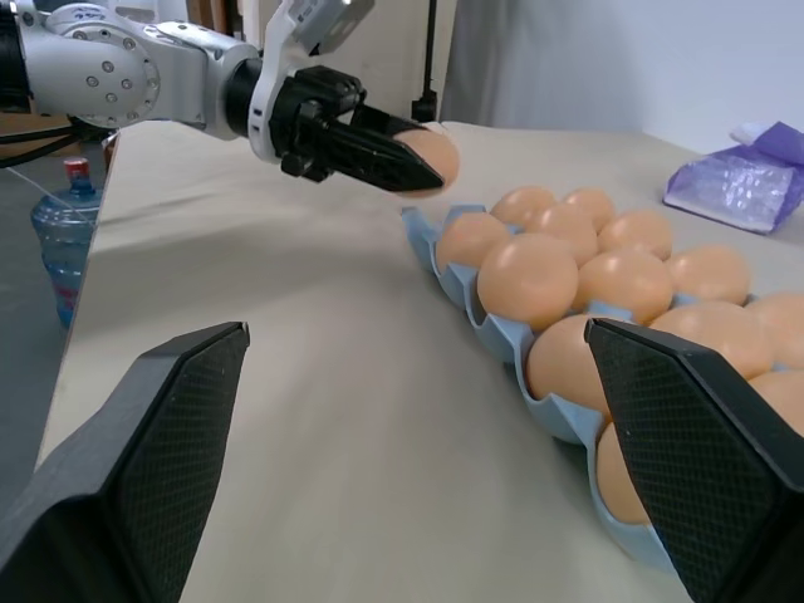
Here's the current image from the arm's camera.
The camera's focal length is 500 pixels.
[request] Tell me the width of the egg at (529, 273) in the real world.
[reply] 4.0 centimetres
